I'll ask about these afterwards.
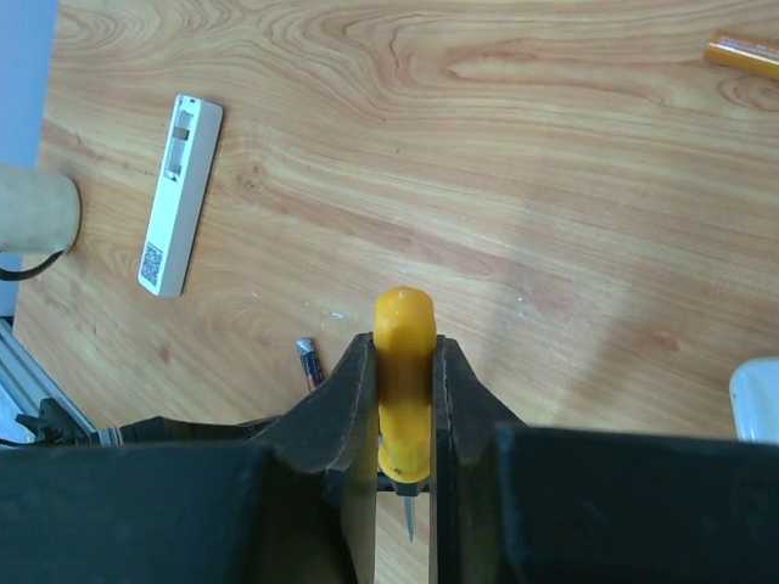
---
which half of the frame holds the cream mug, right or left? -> left
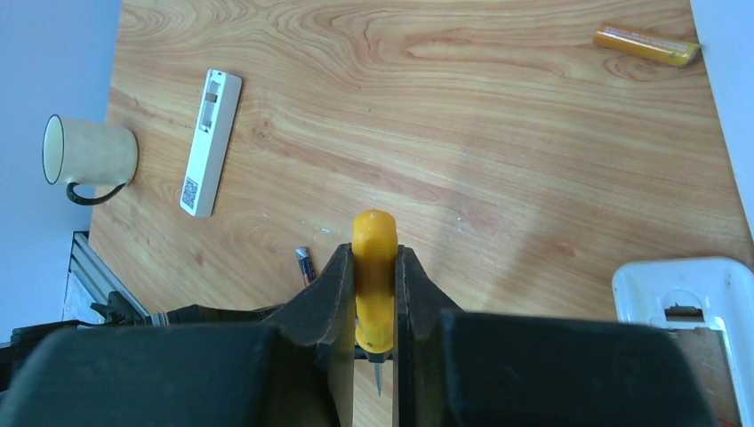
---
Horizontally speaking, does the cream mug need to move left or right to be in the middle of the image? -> right
